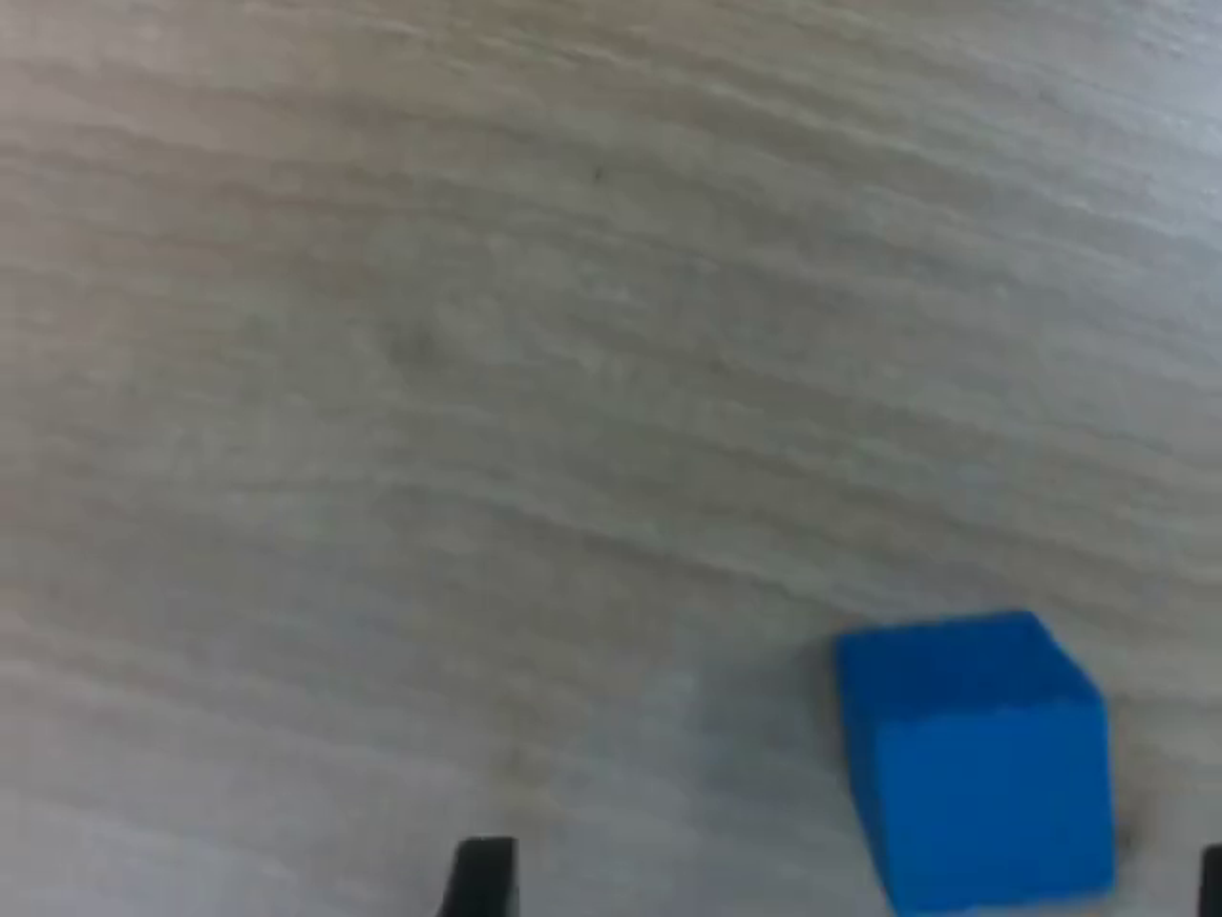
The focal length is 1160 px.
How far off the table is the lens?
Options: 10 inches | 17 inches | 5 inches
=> 5 inches
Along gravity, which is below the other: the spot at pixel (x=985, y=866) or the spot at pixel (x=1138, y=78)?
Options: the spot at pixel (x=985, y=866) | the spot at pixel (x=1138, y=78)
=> the spot at pixel (x=1138, y=78)
